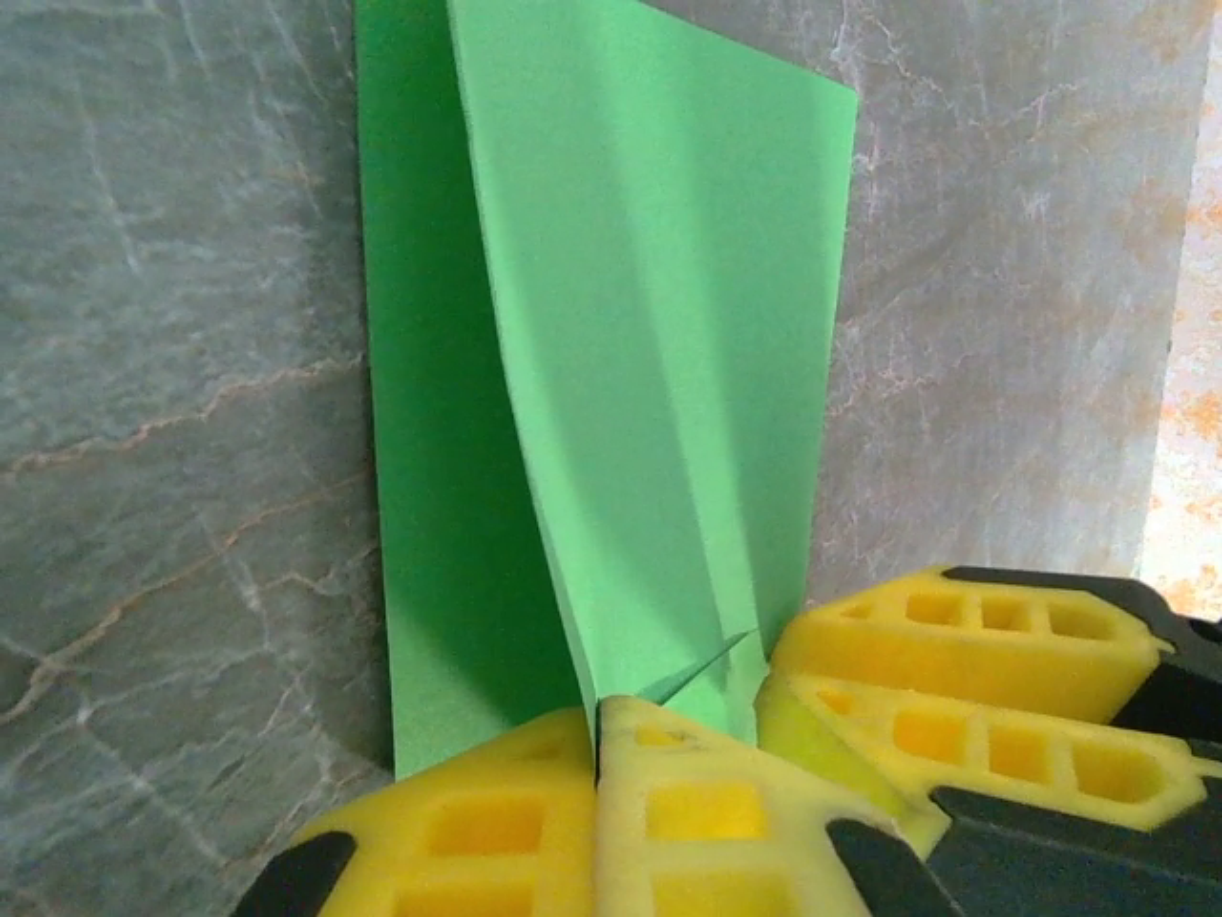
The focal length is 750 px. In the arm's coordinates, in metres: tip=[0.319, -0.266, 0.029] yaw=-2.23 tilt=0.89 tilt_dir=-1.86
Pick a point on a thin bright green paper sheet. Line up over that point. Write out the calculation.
Thin bright green paper sheet: pixel (650, 287)
Where the gripper would land: (533, 703)
Error right in the picture: about 0.026 m
Error up in the picture: about 0.057 m
Picture right, in the arm's axes = (cos(yaw), sin(yaw)) = (cos(-2.23), sin(-2.23)) = (-0.612, -0.790)
Picture up, in the arm's axes = (-sin(yaw), cos(yaw)) = (0.790, -0.612)
Move = error right * picture right + error up * picture up = 0.026 * (-0.612, -0.790) + 0.057 * (0.790, -0.612) = (0.029, -0.055) m
New position = tip + move = (0.319, -0.266) + (0.029, -0.055) = (0.348, -0.321) m
Length of the move = sqrt(0.029^2 + (-0.055)^2) = 0.062 m
Already lined up (within 0.02 m)? 0.062 >= 0.02, so no
